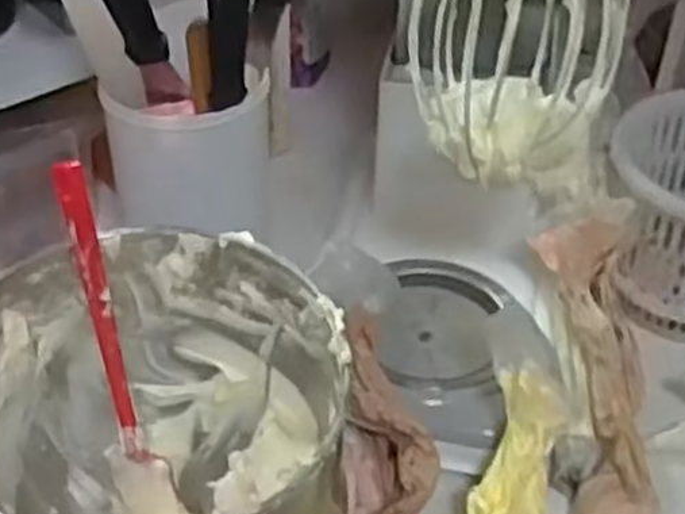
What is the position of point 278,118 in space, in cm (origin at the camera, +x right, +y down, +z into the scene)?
(-6.6, -13.5, 97.8)

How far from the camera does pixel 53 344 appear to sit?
0.63 metres

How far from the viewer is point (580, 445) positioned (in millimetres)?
750

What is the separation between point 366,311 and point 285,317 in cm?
9.4

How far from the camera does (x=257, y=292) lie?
607mm

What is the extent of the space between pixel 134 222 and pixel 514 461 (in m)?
0.34

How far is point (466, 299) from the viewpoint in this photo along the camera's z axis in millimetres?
804

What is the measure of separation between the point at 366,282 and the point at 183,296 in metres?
0.13

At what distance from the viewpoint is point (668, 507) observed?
718 mm

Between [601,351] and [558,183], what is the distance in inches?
6.45

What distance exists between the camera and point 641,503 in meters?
0.71

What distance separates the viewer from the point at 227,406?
0.69 m

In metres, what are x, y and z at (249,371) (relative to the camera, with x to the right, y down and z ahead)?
(-0.065, 0.077, 0.664)

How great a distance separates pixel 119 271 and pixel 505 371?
265 millimetres

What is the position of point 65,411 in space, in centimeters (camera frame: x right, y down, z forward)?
(-18.9, 10.5, 65.1)

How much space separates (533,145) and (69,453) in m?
0.36

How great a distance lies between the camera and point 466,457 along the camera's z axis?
0.73 meters

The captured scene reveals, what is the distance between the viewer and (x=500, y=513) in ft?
2.19
